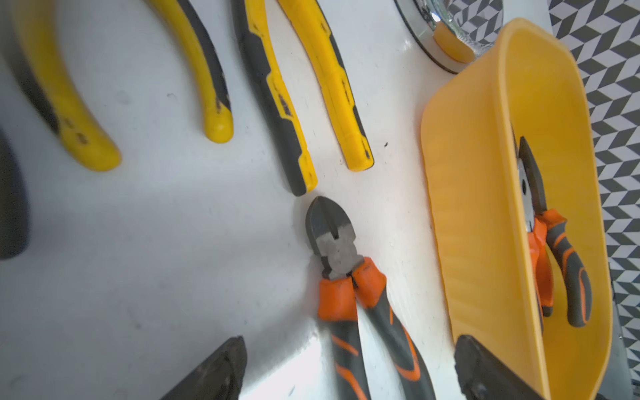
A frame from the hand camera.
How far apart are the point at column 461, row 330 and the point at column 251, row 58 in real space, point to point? 20.7 cm.
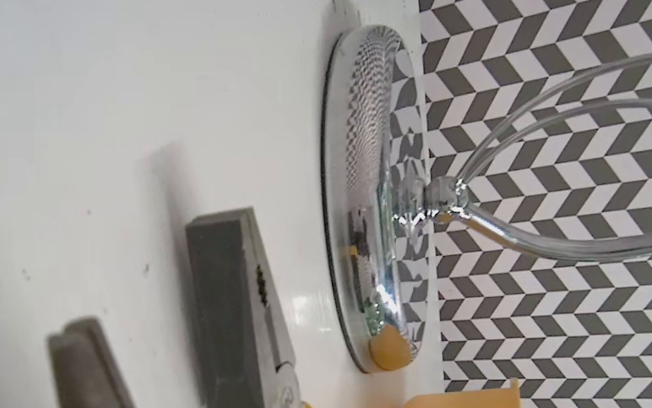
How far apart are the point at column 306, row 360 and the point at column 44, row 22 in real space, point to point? 14.7 cm.
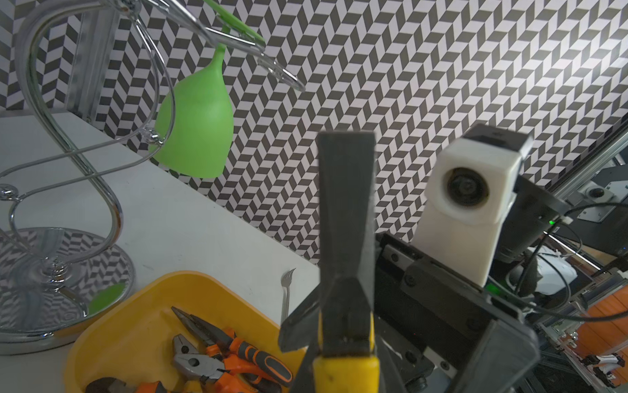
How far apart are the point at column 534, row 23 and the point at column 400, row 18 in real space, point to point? 27.5 cm.
